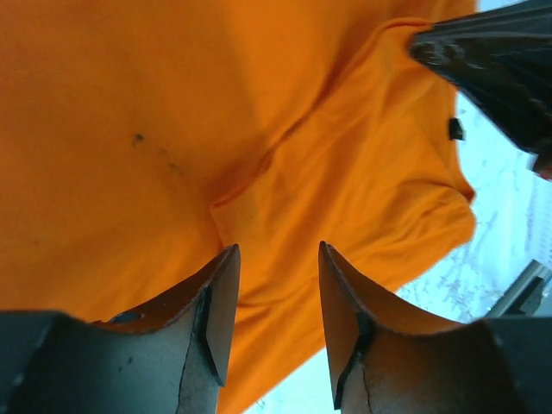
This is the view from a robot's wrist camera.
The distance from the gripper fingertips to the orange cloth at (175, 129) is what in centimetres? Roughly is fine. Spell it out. seven centimetres
